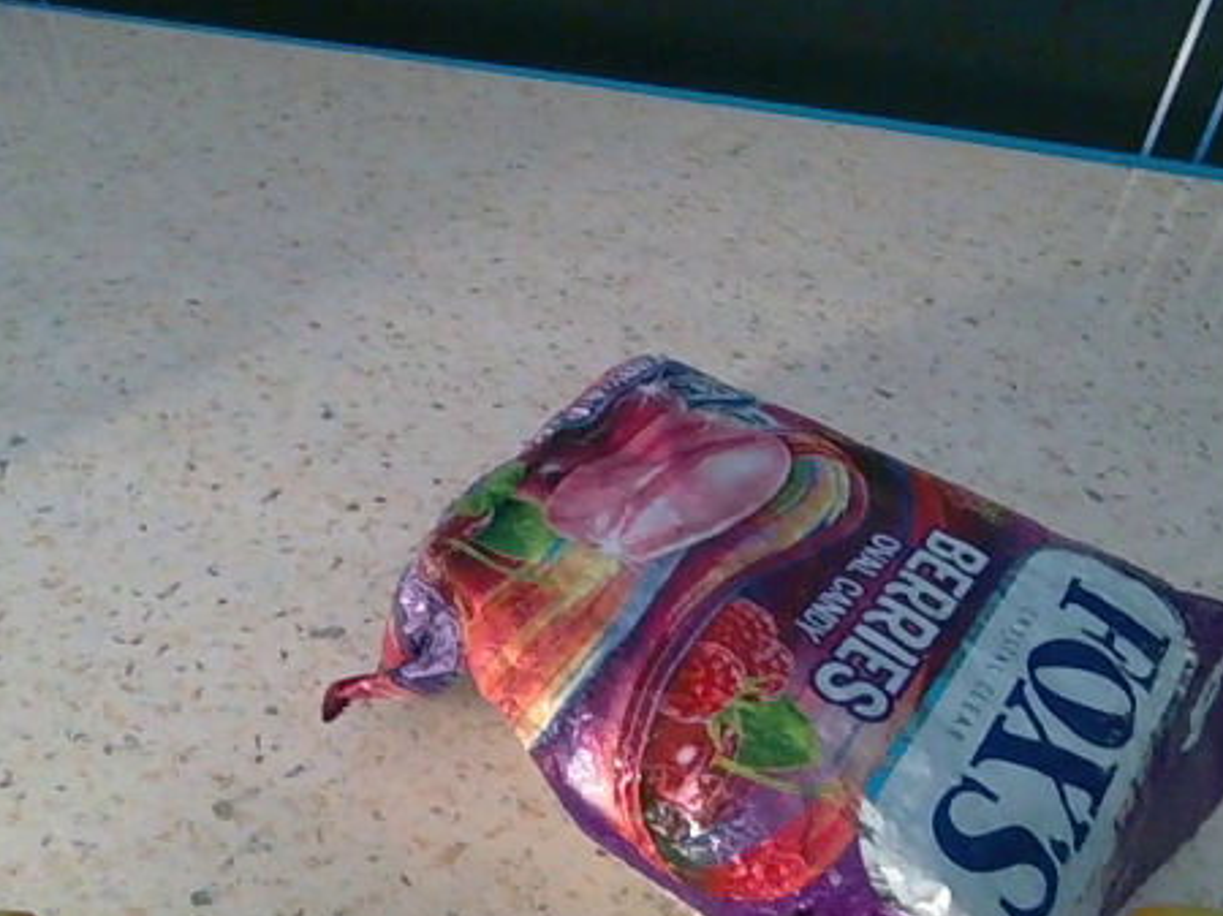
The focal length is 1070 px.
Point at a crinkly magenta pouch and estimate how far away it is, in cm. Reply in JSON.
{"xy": [881, 721], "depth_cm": 15.2}
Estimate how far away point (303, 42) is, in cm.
45.4
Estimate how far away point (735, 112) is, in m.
0.40
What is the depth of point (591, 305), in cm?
31.0
